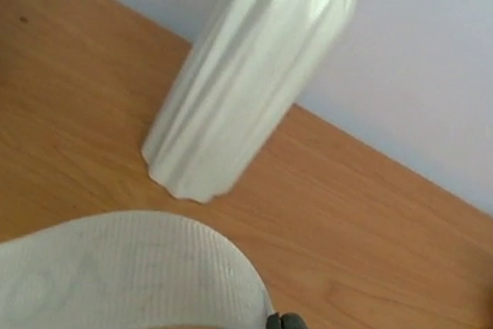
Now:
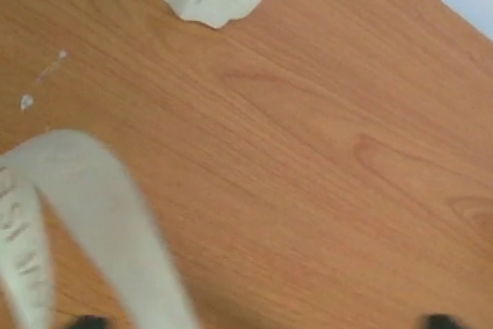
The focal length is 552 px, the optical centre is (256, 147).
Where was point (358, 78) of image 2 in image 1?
[325, 233]
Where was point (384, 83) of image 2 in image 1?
[349, 236]
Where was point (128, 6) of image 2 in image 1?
[133, 191]
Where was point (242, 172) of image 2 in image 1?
hidden
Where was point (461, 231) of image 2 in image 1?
out of view
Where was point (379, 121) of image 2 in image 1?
[346, 268]
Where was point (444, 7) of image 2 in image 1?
[401, 168]
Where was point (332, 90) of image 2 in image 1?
[302, 245]
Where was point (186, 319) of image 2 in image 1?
out of view
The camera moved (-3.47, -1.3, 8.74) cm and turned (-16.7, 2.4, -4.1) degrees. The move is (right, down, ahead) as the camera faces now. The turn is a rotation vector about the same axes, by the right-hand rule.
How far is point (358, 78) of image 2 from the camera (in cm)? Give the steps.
In image 1: (325, 233)
Lens distortion: small
Without the rotation = (325, 233) rotated by (16.7, -2.4, 4.1) degrees = (301, 75)
Disparity in x = 301 - 358 = -57 px
Pixels from centre = 301 - 256 = 45 px
Depth = (focal length * move right - pixels from centre * move ahead) / disparity = (552 * (-3.47) - 45 * 8.74) / (-57) = (-1915.44 - 393.3) / (-57) = -2308.74 / (-57) = 40.5 cm
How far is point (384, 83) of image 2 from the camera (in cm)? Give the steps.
In image 1: (349, 236)
Lens distortion: small
Without the rotation = (349, 236) rotated by (16.7, -2.4, 4.1) degrees = (324, 80)
Disparity in x = 324 - 384 = -60 px
Pixels from centre = 324 - 256 = 68 px
Depth = (focal length * move right - pixels from centre * move ahead) / disparity = (552 * (-3.47) - 68 * 8.74) / (-60) = (-1915.44 - 594.32) / (-60) = -2509.76 / (-60) = 41.8 cm
